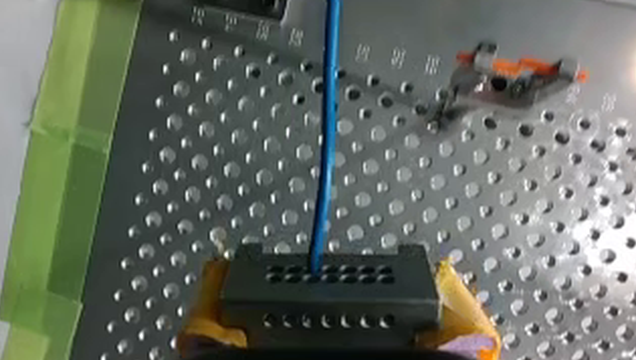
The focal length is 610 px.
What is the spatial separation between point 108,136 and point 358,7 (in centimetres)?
16.7

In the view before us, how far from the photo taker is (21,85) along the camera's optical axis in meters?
0.37

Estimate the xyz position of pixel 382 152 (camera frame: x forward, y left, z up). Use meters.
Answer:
(0.353, -0.038, 0.016)

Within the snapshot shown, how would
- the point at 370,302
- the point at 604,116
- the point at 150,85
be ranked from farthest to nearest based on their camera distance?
the point at 150,85
the point at 604,116
the point at 370,302

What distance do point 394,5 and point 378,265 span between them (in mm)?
257

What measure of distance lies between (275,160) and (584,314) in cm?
19.8

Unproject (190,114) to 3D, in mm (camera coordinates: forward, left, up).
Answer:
(363, 76, 39)

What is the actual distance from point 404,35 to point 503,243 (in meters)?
0.13

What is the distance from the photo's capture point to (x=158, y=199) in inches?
14.37

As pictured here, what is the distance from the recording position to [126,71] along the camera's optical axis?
14.42 inches

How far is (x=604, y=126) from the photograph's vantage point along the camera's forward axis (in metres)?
0.34

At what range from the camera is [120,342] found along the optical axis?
1.209 ft

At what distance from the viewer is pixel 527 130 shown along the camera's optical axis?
13.68 inches

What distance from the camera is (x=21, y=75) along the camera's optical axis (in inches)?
14.66

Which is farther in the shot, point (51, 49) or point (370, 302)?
point (51, 49)

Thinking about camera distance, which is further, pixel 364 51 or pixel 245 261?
pixel 364 51

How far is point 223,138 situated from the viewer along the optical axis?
1.185 feet

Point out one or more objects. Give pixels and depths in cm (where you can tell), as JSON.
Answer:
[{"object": "perforated table", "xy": [598, 272], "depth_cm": 34.3}, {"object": "orange-tipped clip", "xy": [509, 77]}, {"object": "black connector", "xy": [332, 286], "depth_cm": 11.9}, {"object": "blue cable", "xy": [328, 120]}]
